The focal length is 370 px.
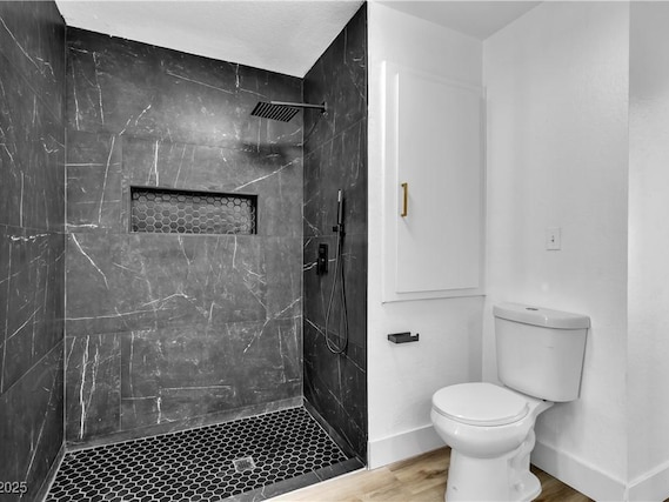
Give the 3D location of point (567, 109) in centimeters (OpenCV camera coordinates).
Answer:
(111, -67, 175)

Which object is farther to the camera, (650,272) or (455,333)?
(455,333)

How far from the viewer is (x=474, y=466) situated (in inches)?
59.9

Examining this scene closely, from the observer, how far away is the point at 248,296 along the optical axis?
2466 millimetres

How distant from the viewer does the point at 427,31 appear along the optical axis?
2025 mm

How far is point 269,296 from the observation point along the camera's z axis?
8.31 ft

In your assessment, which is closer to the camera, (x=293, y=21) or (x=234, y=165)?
(x=293, y=21)

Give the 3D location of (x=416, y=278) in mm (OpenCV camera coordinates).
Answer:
(442, 145, 1971)

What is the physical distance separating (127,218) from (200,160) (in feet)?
1.81

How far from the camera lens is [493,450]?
1.46 metres

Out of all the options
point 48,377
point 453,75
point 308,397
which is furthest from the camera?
point 308,397

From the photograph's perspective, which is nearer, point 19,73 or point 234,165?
point 19,73

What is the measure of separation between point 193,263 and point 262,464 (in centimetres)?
122

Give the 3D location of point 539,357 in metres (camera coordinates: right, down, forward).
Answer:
(0.94, 0.49, 1.68)

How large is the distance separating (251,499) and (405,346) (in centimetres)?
101

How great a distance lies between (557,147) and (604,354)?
0.98 m

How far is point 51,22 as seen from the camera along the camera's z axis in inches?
70.5

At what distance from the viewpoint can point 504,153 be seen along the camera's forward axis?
2.06m

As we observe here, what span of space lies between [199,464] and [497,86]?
2635 mm

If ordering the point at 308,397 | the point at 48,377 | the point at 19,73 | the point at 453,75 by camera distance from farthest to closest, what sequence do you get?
1. the point at 308,397
2. the point at 453,75
3. the point at 48,377
4. the point at 19,73

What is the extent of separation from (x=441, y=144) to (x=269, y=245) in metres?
1.28

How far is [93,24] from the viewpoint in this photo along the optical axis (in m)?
2.06

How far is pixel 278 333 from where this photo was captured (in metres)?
2.56
